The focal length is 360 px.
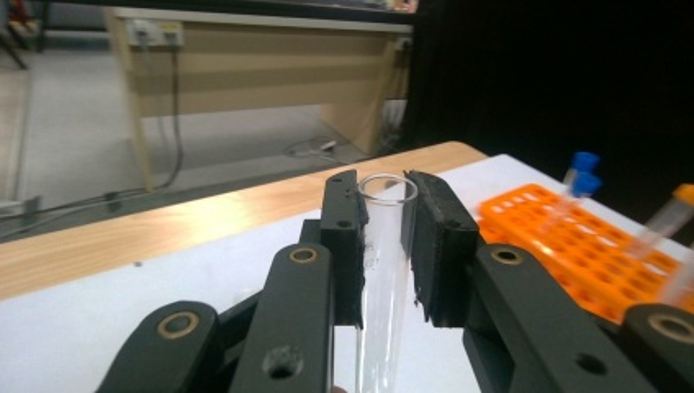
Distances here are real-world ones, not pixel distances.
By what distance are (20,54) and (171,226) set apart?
139.74 inches

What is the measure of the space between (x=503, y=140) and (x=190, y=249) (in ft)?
4.055

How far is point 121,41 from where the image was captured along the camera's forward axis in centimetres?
118.1

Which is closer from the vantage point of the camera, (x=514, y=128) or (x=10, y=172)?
(x=514, y=128)

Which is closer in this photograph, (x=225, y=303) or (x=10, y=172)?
(x=225, y=303)

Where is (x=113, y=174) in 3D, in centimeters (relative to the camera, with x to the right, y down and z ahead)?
(-105.1, -10.0, 159.2)

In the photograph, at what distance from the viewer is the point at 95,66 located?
2796 mm

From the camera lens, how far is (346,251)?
8.1 centimetres

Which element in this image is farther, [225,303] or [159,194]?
[159,194]

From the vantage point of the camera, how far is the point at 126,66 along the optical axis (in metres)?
1.232

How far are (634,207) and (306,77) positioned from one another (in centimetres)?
131.6

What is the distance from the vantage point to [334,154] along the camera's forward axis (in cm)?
199.5

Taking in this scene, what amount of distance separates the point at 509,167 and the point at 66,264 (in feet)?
2.011

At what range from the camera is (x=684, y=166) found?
874mm

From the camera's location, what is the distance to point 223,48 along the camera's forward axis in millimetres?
1367

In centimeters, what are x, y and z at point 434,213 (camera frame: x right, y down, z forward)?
(2.1, 0.4, 8.5)

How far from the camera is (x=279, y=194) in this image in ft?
1.571

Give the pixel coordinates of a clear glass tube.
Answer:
[383, 271]
